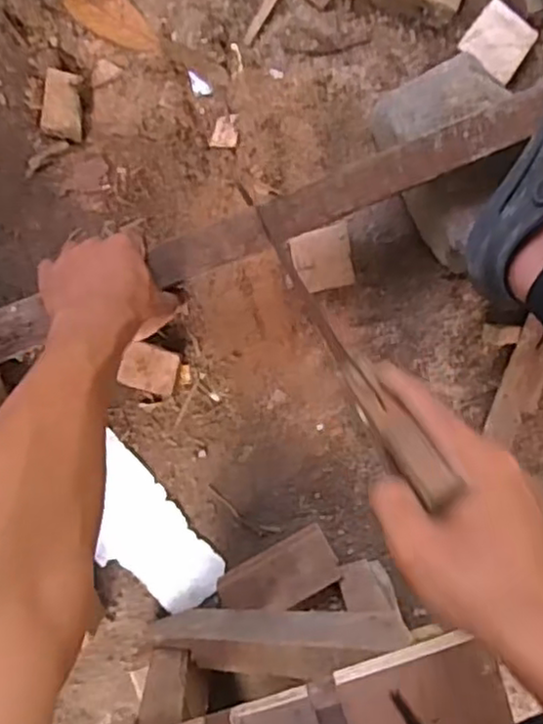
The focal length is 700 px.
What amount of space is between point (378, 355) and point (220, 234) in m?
0.227

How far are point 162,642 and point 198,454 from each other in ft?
0.611

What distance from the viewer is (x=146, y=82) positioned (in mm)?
703

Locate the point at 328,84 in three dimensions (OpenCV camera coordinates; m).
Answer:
(0.056, -0.268, 0.705)

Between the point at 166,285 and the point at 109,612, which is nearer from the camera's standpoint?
the point at 166,285

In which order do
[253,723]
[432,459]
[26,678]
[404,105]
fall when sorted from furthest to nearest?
[404,105] > [253,723] > [432,459] > [26,678]

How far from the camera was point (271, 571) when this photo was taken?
2.208 feet

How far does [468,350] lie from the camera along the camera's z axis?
729 mm

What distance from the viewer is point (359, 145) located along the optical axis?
70.9 cm

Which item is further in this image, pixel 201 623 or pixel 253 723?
pixel 201 623

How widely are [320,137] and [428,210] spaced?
133mm

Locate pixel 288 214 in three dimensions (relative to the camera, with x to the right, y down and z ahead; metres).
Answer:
(0.014, -0.117, 0.577)

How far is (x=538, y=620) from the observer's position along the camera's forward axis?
287 mm

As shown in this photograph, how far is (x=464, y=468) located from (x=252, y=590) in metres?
0.404

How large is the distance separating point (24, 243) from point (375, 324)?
0.348m

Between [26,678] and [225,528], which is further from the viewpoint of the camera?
[225,528]

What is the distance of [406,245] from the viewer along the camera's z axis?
711 millimetres

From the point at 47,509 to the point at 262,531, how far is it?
1.412 ft

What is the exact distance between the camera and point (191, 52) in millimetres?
700

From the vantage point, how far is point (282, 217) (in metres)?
0.579

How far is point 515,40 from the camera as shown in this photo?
0.693 meters

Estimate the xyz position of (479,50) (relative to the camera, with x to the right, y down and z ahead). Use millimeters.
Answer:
(201, -297, 697)

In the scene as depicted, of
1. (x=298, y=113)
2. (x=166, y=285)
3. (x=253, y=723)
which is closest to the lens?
(x=253, y=723)
